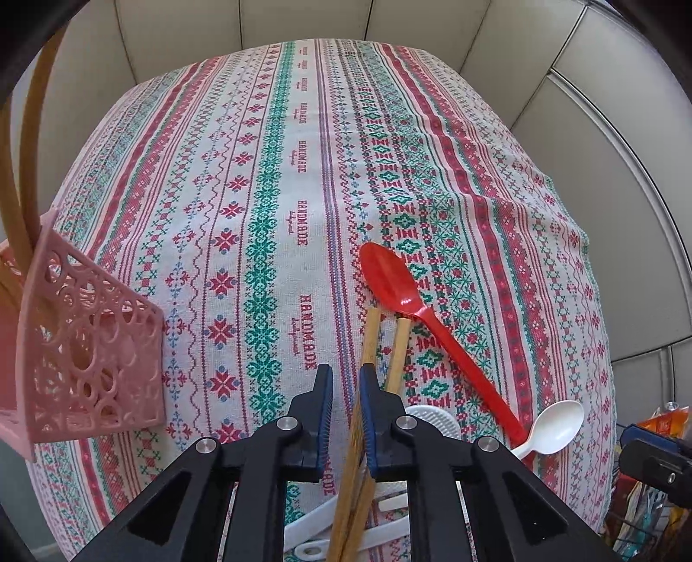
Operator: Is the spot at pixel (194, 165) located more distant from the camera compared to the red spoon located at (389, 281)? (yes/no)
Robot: yes
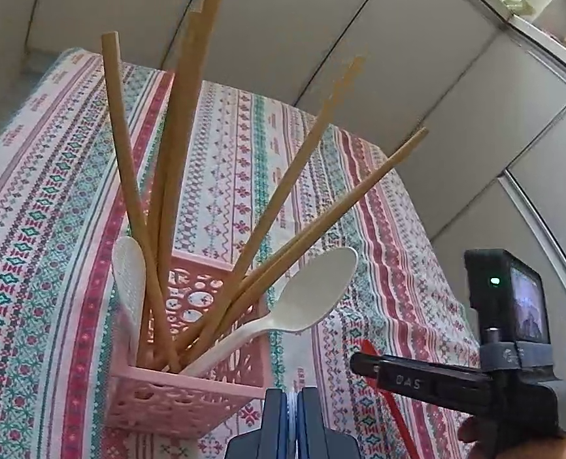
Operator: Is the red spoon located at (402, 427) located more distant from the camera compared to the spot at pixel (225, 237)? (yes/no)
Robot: no
